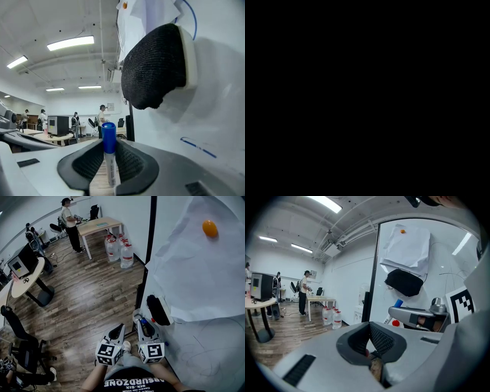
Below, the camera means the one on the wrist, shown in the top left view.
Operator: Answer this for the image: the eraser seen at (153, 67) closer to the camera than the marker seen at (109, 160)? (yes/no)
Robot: yes
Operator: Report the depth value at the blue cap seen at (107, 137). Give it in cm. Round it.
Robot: 9
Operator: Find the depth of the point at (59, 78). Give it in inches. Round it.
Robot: 124
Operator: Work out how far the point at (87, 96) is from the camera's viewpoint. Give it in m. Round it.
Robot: 4.37
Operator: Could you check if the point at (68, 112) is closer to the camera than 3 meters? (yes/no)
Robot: no
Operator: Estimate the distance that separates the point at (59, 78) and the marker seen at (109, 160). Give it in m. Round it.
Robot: 4.70
